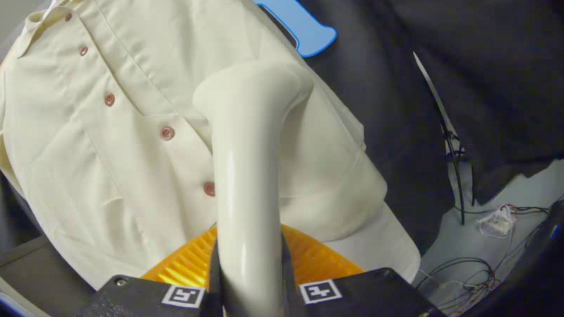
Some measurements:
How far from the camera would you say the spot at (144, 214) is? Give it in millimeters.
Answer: Close to 189mm.
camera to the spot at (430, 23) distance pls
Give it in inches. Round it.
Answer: I'd say 20in.
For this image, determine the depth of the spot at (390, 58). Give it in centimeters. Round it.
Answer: Around 61cm.
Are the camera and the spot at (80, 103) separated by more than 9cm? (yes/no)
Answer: Yes
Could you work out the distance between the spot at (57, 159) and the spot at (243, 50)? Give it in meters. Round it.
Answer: About 0.26m, straight-line.
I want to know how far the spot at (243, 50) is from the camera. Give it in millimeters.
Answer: Looks like 205mm.
